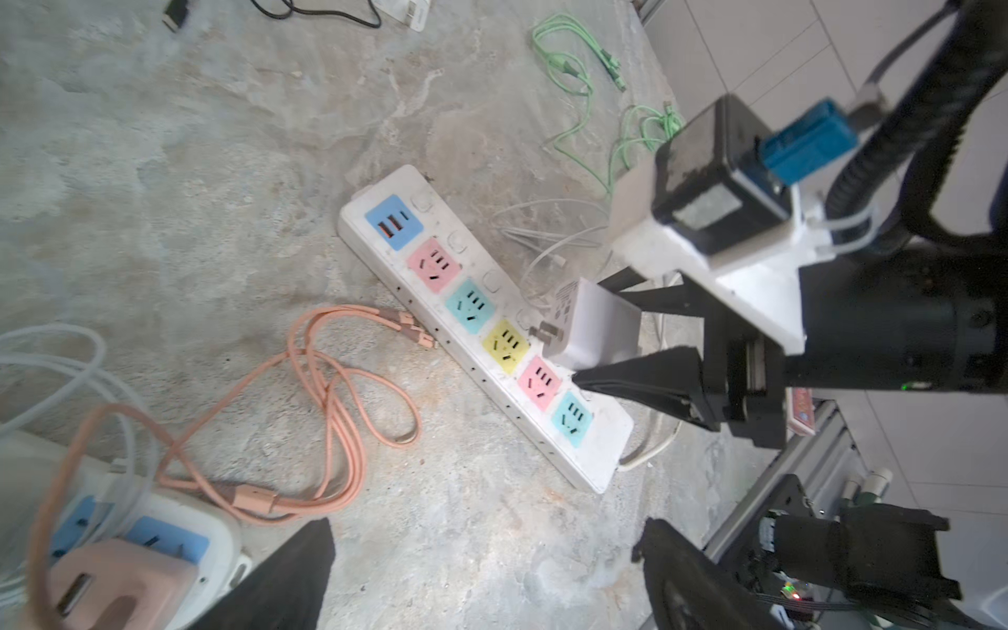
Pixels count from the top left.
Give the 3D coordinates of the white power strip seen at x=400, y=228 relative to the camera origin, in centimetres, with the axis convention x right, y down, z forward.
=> (-6.8, -7.7, 27.6)
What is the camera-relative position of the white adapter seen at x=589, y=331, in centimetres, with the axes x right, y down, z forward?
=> (6.1, -0.1, 20.8)
